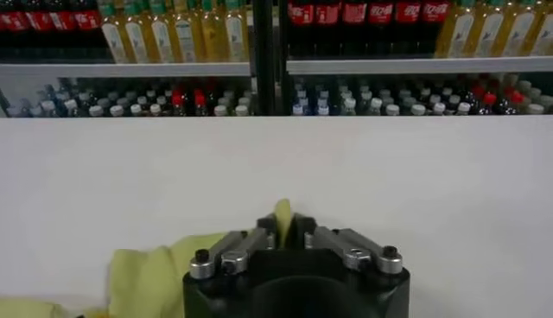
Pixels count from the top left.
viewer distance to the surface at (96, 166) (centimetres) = 30
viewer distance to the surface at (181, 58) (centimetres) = 86
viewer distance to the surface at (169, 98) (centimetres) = 101
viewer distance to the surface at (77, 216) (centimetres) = 24
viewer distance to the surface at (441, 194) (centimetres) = 25
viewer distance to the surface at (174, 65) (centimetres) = 84
